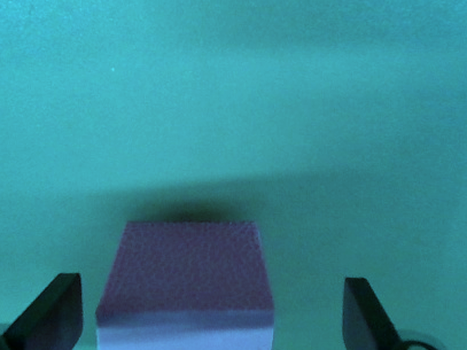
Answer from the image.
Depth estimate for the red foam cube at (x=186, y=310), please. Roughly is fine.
about 144 mm
